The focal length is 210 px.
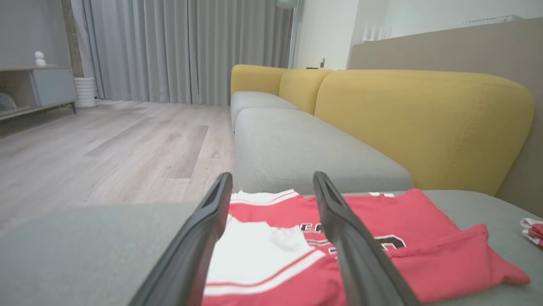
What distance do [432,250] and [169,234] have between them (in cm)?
37.0

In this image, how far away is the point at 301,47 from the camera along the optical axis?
2.84 metres

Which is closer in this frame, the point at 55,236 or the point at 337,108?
the point at 55,236

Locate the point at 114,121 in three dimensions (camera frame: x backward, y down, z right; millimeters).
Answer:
(-2069, -414, -1592)

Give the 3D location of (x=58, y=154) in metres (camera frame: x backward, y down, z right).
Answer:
(-1.288, -0.046, -1.380)

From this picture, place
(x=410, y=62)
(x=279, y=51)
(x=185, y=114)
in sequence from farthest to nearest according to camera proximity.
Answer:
(x=279, y=51)
(x=185, y=114)
(x=410, y=62)

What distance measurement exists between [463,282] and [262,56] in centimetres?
362.7

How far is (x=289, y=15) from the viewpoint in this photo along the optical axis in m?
3.19

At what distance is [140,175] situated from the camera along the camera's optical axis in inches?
45.78

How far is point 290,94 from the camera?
7.134 ft

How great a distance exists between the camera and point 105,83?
9.911 feet

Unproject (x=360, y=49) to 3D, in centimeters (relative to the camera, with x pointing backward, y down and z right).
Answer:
(-158.4, -87.5, 69.5)

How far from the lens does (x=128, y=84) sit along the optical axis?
3.10 meters

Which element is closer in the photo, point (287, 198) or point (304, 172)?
point (287, 198)

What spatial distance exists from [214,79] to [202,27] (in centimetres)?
72.7

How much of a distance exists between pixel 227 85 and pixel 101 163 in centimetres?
251.3

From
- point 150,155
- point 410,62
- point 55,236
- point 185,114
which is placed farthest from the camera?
point 185,114

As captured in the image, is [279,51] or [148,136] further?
[279,51]

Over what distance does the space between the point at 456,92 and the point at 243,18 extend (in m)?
3.27

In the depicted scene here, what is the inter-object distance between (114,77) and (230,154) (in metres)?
2.75

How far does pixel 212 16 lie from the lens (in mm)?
2981

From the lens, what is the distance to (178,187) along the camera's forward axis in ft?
3.57

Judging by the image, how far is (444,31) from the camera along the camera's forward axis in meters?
0.94
